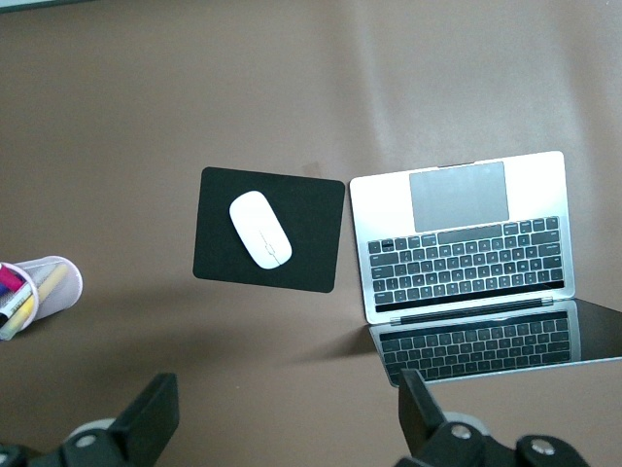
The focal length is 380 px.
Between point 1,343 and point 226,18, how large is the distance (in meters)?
0.572

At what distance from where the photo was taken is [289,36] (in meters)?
0.521

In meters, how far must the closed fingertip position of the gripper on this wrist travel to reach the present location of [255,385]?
0.422

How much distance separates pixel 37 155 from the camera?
0.534m

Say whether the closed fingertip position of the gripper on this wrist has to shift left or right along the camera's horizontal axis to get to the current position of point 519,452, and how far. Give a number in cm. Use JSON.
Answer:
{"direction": "right", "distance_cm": 6.3}

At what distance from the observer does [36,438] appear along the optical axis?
55.6cm

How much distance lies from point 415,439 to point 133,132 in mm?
544

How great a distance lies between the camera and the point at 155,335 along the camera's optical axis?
0.546 m

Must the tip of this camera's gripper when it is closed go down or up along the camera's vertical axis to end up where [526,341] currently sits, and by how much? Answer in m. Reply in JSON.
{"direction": "down", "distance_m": 0.051}

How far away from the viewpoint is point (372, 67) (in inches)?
20.54

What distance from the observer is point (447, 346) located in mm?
427

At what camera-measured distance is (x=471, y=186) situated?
525mm

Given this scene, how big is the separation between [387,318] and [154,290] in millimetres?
338

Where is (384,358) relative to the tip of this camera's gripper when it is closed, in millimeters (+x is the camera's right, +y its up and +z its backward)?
(88, -71, -250)

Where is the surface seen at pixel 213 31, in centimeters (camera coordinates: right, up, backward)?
(-14.1, 28.8, -52.2)

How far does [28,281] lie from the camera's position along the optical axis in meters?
0.449

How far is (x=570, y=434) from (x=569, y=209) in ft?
1.078

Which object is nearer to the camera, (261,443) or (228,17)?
(228,17)

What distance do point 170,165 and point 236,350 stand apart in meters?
0.281

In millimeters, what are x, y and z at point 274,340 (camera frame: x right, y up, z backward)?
(-57, -148, -545)

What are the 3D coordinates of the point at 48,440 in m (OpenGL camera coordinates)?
(-0.395, -0.300, -0.555)

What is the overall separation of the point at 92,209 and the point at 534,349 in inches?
23.11

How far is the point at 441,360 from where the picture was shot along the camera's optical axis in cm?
39.3
